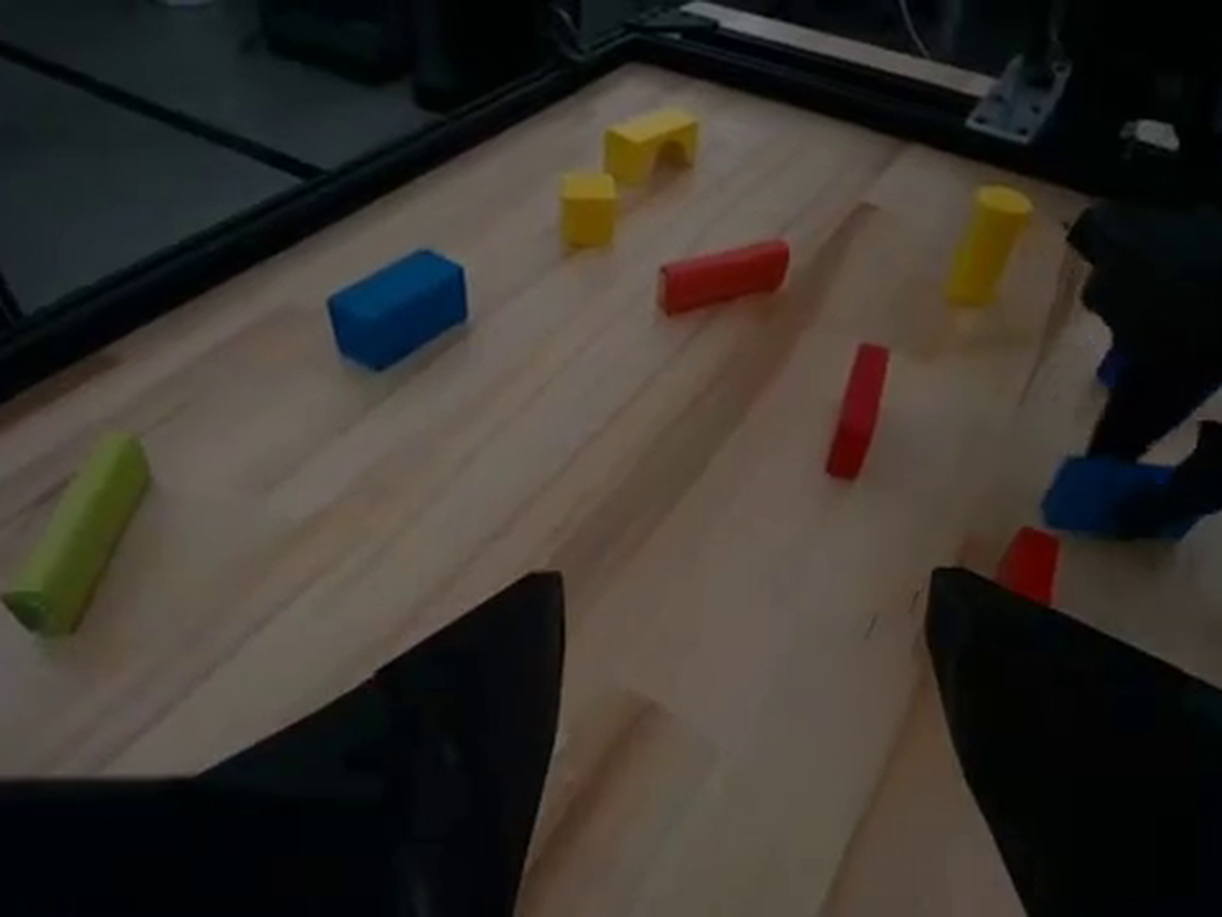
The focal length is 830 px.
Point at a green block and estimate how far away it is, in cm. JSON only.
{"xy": [47, 597], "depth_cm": 26.9}
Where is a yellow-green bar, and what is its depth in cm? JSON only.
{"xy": [1004, 207], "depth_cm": 43.5}
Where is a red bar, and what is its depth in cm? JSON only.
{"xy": [714, 278], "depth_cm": 44.0}
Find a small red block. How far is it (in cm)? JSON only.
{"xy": [866, 378], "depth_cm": 36.8}
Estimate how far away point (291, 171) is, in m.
2.191
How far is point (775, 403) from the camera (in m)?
0.398
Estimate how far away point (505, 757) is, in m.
0.081
